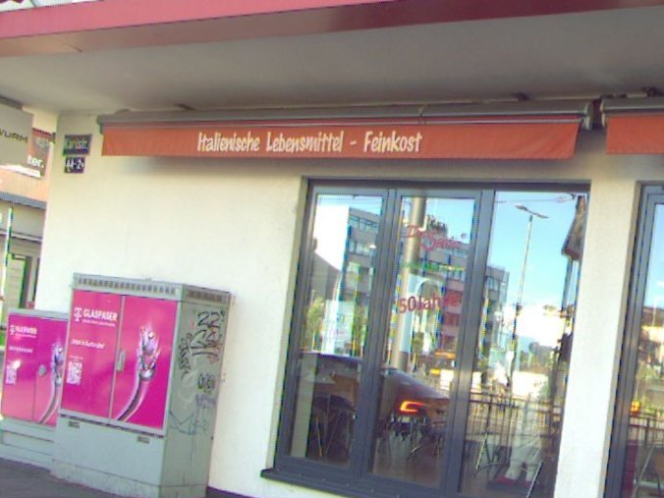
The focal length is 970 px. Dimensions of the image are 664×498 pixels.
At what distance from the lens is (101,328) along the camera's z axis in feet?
29.0

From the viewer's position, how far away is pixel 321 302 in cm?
842

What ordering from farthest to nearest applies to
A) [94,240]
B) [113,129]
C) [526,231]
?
1. [526,231]
2. [94,240]
3. [113,129]

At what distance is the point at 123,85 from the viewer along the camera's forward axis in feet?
29.0

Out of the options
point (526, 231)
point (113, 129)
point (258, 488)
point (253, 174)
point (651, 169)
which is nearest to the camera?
point (651, 169)

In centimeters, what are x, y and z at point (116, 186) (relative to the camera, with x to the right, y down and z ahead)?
(-193, -53, 984)

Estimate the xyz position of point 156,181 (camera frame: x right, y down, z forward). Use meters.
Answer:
(-1.53, -0.55, 9.49)

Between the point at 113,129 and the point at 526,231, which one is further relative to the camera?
the point at 526,231

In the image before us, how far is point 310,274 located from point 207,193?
4.50ft

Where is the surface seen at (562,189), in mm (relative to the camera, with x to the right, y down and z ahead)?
(1595, -416, 6698)

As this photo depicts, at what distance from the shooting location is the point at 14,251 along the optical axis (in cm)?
2963

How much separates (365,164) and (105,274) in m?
3.16

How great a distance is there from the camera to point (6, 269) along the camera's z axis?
110ft

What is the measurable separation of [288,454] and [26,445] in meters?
2.91

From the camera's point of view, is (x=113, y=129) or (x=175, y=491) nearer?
(x=175, y=491)

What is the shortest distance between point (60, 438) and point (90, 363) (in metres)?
0.71

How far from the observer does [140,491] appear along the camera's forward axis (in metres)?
8.22

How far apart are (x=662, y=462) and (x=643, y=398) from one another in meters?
0.55

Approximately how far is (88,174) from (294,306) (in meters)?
2.95

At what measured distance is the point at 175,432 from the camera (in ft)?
26.8

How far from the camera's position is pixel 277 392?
26.7 ft

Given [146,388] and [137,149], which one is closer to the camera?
[146,388]

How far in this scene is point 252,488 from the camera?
814 cm
